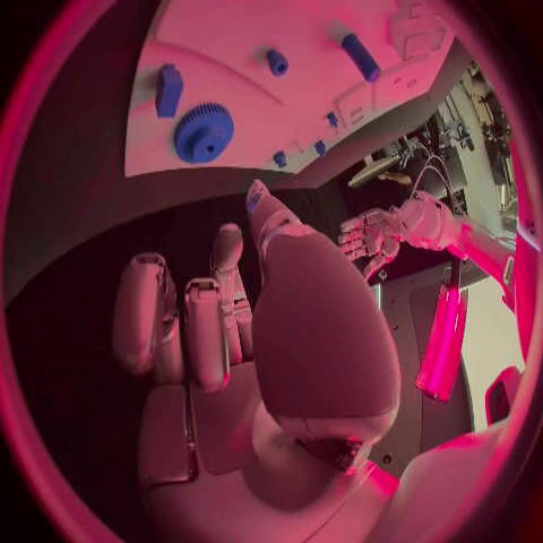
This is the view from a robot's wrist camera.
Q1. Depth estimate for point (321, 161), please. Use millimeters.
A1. 404 millimeters

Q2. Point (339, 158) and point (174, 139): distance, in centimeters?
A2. 53.4 centimeters

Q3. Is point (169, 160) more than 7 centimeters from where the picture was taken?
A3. Yes

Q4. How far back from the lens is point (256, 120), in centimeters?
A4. 14.5 centimeters

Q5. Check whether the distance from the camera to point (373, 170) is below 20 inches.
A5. No

